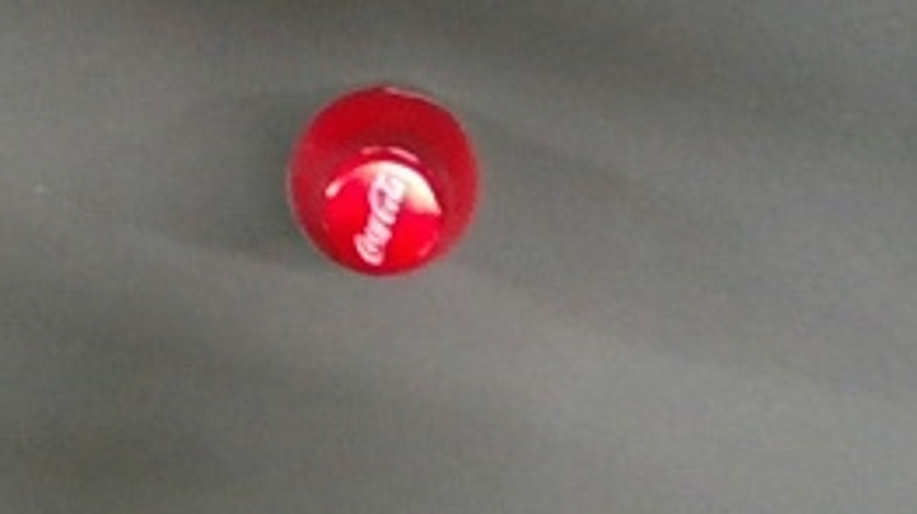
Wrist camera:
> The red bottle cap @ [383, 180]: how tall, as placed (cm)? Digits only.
18.4
